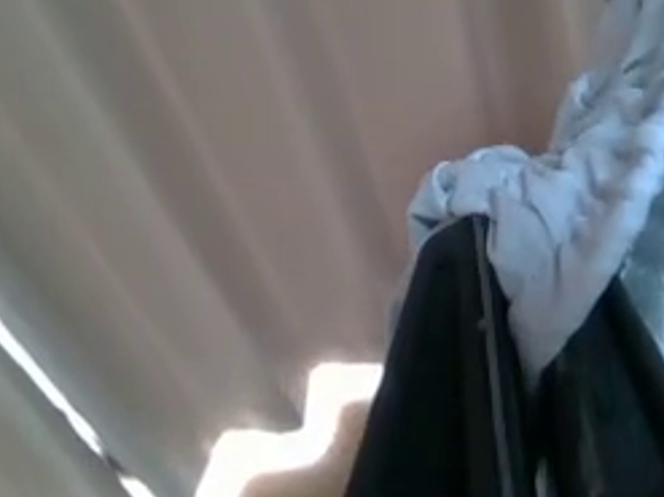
Taking depth into account, pixel (x=288, y=380) and pixel (x=466, y=122) are 44.4 centimeters apart.
Along the camera's viewing axis, pixel (x=294, y=173) is 107.8 centimeters out.
Pixel (x=466, y=122) lies at roughly 116.4 centimeters from the camera.
The distance between the lens and pixel (x=36, y=283) is 99.8 centimeters.
The estimated depth of pixel (x=49, y=162) from the camera is 93.4 centimeters.
